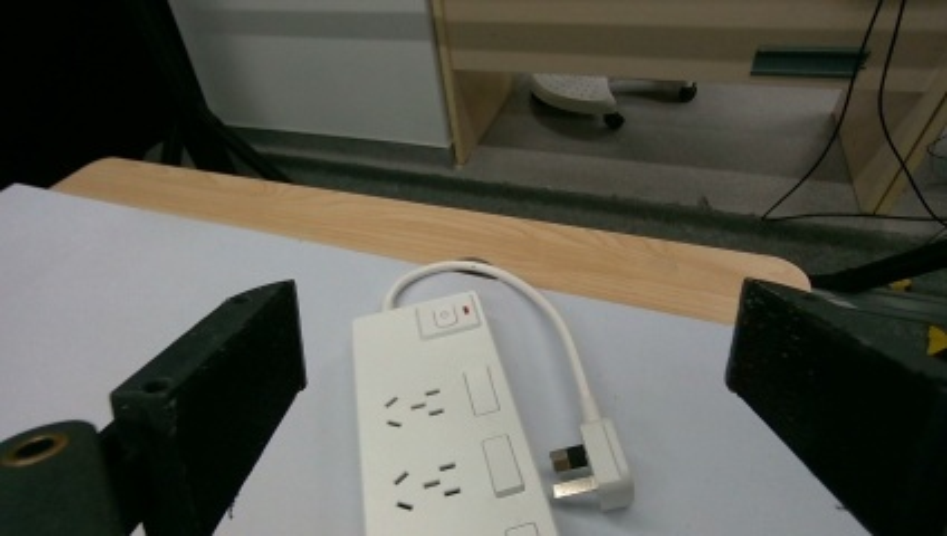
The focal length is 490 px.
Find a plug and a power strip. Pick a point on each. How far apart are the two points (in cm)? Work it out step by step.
Plug: at (592, 463), depth ≈ 22.6 cm
Power strip: at (447, 447), depth ≈ 24.6 cm
Offset in the image plane ≈ 6.9 cm
Depth offset = 24.6 - 22.6 = 2.0 cm
Total distance = sqrt(offset in the image plane^2 + depth offset^2) = sqrt(6.9^2 + 2.0^2) = 7.2 cm
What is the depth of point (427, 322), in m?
0.305
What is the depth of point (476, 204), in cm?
150.4
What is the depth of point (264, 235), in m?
0.432
